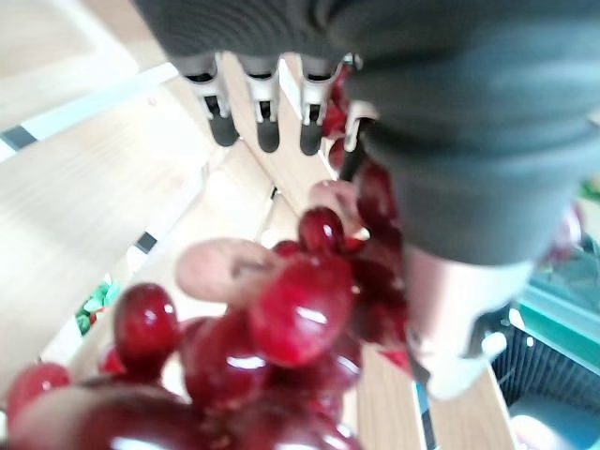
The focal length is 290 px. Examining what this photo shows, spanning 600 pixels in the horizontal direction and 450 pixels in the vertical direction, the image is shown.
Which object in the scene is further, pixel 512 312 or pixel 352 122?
pixel 352 122

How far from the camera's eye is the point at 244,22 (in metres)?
0.070

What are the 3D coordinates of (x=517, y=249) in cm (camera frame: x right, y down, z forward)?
(4.7, 0.2, 6.6)

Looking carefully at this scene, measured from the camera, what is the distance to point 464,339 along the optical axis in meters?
0.085

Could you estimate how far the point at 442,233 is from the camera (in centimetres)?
6.8

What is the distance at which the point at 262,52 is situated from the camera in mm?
81

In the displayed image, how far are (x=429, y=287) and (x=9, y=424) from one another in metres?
0.120

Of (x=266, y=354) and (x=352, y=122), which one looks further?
(x=352, y=122)

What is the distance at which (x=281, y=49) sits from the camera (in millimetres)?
77

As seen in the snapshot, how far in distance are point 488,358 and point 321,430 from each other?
5.6 centimetres

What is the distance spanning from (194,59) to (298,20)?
0.052 metres

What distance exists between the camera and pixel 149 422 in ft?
0.238

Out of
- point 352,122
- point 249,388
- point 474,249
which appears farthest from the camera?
point 352,122

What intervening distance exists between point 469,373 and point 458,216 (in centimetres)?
5.9

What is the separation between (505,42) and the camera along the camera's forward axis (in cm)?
4.4

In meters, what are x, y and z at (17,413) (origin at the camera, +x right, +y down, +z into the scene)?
(-0.084, 0.050, 0.084)

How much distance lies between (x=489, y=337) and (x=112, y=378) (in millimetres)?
118

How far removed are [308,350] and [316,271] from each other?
2.3 cm

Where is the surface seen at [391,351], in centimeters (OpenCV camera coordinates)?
(3.4, 4.4, 11.8)

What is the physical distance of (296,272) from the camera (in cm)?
8.7

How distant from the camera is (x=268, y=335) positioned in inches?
3.24

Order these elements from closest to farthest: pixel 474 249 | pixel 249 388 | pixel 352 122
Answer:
pixel 474 249
pixel 249 388
pixel 352 122

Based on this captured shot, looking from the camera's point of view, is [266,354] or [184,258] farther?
[184,258]
